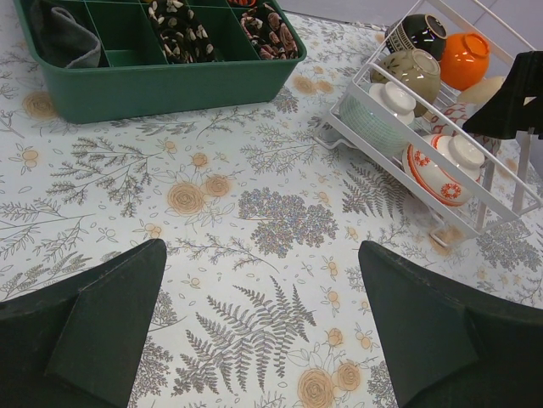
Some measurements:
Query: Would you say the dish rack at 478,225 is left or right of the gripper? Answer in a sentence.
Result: In the photo, the dish rack at 478,225 is found to the right of the gripper.
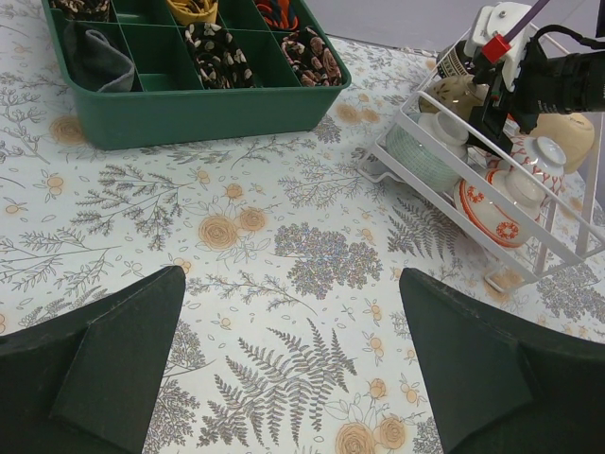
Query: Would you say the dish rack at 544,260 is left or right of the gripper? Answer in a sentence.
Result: In the photo, the dish rack at 544,260 is found to the right of the gripper.
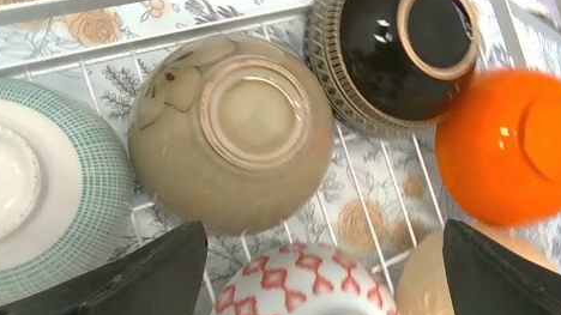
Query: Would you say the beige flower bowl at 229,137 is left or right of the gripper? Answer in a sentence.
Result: In the photo, the beige flower bowl at 229,137 is found to the left of the gripper.
